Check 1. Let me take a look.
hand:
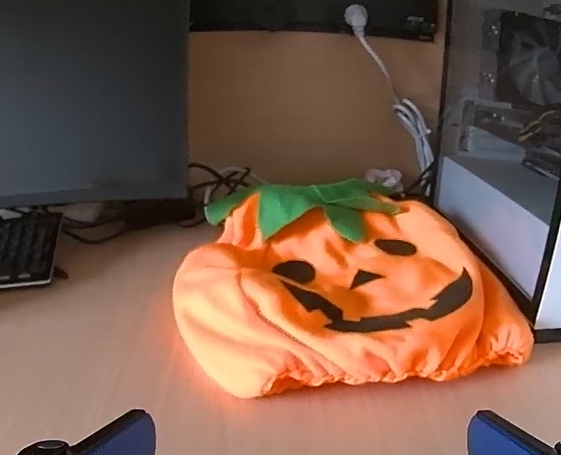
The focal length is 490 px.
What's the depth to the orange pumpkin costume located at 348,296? 18.8 inches.
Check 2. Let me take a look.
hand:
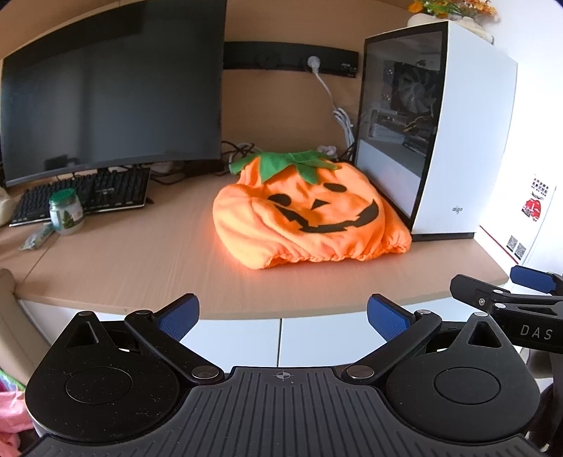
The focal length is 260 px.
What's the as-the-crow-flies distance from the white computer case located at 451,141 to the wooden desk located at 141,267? 21.7 inches.
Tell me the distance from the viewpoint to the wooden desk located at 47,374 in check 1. 16.4 inches.
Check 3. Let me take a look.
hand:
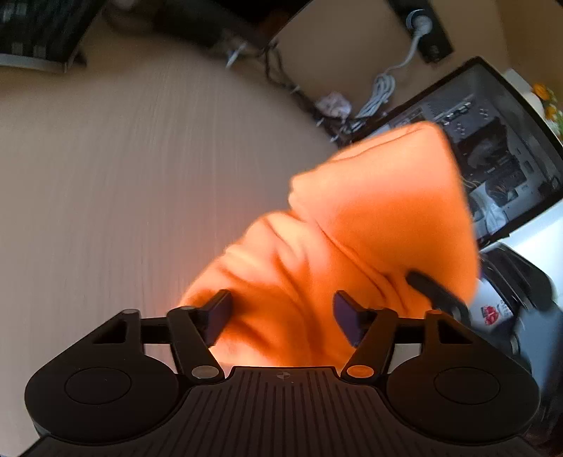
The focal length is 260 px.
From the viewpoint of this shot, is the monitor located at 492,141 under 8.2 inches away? Nope.
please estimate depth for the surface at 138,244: 6.9 inches.
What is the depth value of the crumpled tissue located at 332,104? 21.2 inches.
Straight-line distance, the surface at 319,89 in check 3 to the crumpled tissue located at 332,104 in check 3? 1.7 inches.
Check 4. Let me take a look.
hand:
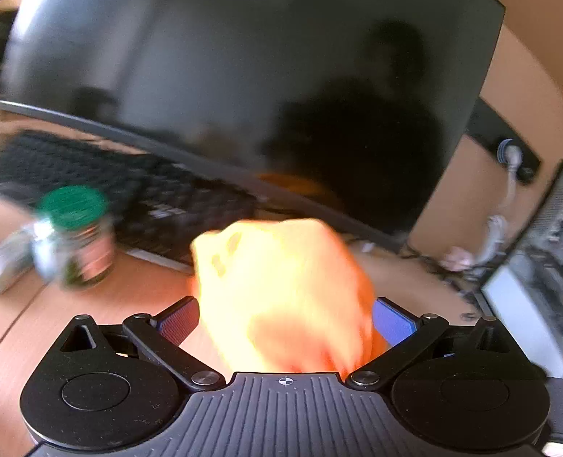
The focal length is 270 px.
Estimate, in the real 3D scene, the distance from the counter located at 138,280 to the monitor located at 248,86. 9.2 inches.
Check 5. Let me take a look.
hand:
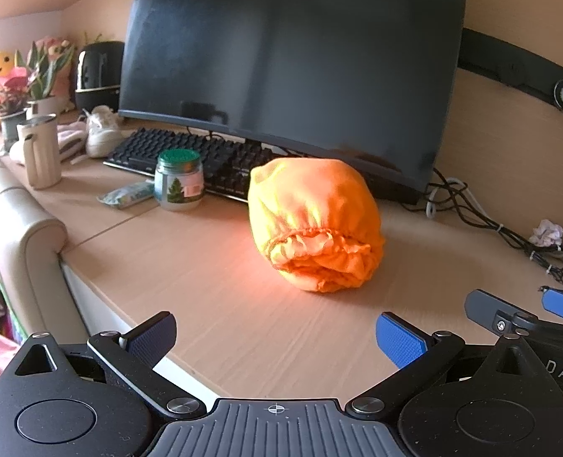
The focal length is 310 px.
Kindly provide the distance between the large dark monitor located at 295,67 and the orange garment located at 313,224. 11.4 inches.
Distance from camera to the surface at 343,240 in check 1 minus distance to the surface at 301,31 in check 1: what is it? -5.6 inches.
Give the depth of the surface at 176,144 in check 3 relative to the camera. 9.2 inches.
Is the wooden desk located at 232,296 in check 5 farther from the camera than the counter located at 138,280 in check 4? Yep.
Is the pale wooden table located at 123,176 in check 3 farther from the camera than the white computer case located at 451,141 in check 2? Nope.
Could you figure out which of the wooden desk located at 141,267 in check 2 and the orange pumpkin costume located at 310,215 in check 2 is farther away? The orange pumpkin costume.
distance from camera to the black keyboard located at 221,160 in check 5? 21.9 inches.
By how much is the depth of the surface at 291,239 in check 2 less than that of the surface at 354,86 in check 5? 2.3 inches.
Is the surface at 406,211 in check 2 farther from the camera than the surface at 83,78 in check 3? Yep.
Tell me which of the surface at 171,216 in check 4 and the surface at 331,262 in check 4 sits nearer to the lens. The surface at 331,262 in check 4.
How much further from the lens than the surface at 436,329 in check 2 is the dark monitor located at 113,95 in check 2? 15.4 inches.
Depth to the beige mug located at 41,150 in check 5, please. 17.9 inches.
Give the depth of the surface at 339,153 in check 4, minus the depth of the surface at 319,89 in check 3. -8.9 inches.
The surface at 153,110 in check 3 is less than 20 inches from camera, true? Yep.
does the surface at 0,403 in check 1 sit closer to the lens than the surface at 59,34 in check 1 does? Yep.
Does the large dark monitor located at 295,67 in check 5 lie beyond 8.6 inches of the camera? Yep.
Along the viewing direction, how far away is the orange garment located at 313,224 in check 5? 13.1 inches.
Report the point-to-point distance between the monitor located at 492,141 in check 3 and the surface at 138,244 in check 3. 21.9 inches.
